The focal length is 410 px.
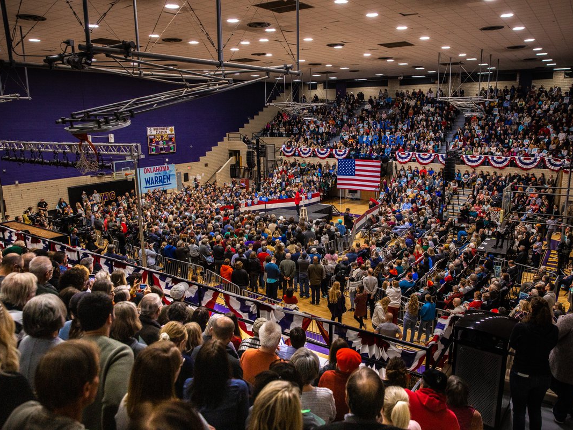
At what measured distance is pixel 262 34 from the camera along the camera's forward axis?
45.0 feet

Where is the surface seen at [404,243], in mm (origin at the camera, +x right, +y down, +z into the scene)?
(3938, 939, 13690)

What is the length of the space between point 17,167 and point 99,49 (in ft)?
60.2

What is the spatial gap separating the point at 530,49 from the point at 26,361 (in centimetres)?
1973

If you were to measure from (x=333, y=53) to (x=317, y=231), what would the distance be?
847 centimetres

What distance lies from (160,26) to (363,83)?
21373 millimetres

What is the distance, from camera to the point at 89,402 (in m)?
1.78

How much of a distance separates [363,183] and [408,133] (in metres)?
4.22

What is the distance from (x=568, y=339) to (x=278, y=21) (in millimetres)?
10897

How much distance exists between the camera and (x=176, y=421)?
5.07 feet

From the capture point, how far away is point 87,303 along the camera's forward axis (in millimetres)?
2592

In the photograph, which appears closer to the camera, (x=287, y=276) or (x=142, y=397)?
(x=142, y=397)

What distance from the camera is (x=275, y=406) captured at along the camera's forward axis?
5.77 feet

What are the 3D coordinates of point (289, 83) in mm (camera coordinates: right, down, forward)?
(227, -10423, 32790)

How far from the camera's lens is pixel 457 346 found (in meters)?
3.99

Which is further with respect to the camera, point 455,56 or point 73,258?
point 455,56

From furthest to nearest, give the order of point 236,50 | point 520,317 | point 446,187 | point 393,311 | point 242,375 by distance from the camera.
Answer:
point 446,187
point 236,50
point 393,311
point 520,317
point 242,375

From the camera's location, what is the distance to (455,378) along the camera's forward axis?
310 centimetres

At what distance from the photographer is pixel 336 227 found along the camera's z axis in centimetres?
1553

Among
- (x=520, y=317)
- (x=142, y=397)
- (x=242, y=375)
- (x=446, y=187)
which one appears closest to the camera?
(x=142, y=397)

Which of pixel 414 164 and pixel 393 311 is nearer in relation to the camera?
pixel 393 311

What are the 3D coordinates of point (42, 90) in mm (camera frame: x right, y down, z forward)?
(-11617, -5943, 20103)

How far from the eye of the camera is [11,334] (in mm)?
2056
